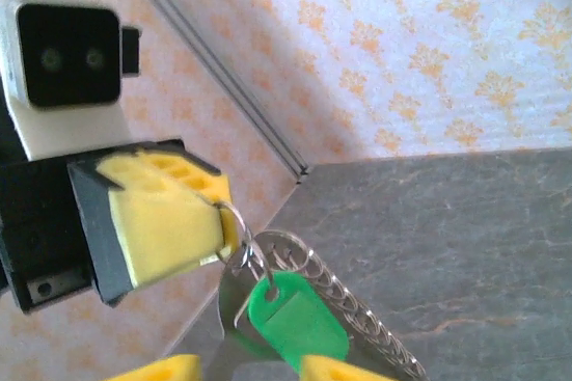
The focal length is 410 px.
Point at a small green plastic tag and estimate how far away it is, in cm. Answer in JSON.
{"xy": [296, 323], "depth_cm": 13.7}
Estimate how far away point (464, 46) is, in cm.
49.0
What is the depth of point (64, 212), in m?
0.179
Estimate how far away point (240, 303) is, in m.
0.137
